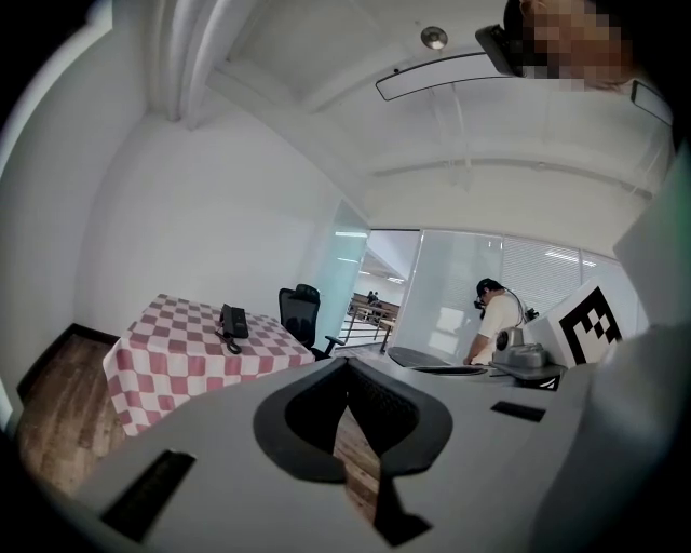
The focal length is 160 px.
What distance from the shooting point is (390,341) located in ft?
6.92

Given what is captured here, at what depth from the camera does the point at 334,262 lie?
7.713 ft

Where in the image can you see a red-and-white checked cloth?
(183, 362)

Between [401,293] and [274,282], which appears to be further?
[401,293]

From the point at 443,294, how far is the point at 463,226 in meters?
0.96

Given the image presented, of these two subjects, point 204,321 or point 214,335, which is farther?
point 204,321

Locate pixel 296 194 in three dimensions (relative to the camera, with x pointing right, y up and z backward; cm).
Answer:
(-56.4, 95.7, -174.6)

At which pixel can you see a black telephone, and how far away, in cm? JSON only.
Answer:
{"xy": [232, 322], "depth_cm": 66.8}

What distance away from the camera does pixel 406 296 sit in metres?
2.15

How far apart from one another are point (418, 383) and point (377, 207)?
3.03 metres

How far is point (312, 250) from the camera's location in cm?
205.3

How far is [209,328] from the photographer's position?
24.05 inches

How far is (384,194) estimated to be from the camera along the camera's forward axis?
2713 millimetres

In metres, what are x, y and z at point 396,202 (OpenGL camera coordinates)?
(0.874, 1.250, -2.532)

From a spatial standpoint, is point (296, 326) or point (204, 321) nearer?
point (204, 321)

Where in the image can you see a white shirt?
(496, 324)

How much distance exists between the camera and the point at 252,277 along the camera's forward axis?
1558mm

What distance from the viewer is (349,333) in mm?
3335

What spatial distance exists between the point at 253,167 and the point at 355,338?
11.870ft

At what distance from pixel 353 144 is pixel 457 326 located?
315.0cm
